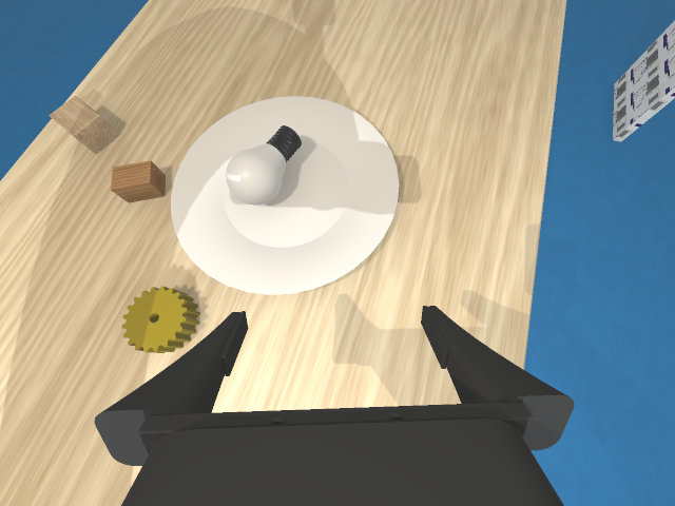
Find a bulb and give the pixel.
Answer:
(262, 168)

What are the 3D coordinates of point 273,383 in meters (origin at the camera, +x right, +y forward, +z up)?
(-0.052, 0.239, -0.105)

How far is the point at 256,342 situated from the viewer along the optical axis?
0.822 feet

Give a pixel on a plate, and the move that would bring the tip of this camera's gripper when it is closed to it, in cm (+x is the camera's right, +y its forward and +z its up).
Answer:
[308,210], offset (-2.7, 13.6, 7.4)

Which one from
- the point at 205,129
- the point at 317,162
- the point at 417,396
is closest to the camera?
the point at 417,396

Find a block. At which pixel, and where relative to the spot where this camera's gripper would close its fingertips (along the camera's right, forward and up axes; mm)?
(138, 181), offset (-189, 133, 101)

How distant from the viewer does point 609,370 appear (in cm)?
107.3

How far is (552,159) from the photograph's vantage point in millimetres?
1390

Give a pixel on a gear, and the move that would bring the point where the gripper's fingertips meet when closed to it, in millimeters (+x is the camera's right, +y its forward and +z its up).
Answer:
(169,324), offset (-133, 85, -24)

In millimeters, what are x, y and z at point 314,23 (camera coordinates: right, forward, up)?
(-30, 387, 300)

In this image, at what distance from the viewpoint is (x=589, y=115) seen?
1.467 metres

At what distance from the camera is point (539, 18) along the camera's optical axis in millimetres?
370

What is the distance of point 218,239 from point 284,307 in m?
0.088

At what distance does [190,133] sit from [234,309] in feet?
0.695

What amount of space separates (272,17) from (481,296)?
0.434m

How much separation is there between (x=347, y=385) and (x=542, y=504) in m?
0.183

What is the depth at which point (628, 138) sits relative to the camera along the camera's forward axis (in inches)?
55.49

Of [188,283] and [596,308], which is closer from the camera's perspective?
[188,283]

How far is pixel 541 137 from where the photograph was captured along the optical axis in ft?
1.011

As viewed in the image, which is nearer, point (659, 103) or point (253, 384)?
point (253, 384)

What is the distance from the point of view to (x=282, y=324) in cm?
25.5
